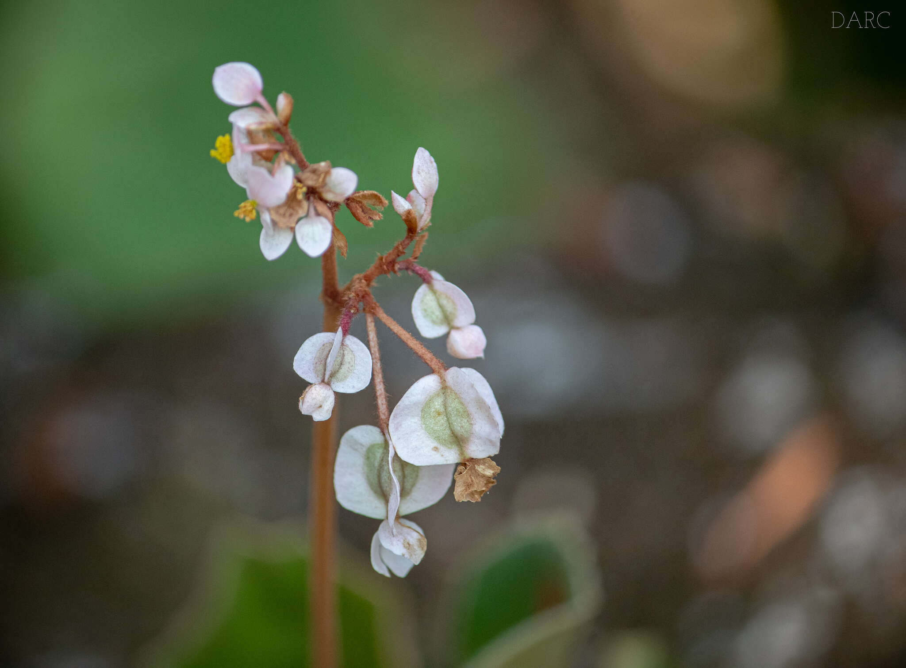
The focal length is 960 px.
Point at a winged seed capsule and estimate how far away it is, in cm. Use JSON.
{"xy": [388, 494], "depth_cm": 12.8}
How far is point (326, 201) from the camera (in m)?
0.12
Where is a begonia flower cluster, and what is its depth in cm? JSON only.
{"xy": [345, 360], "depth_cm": 12.2}
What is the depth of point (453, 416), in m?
0.12
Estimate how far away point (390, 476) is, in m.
0.12
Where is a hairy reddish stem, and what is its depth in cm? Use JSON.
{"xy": [324, 501], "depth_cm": 15.1}
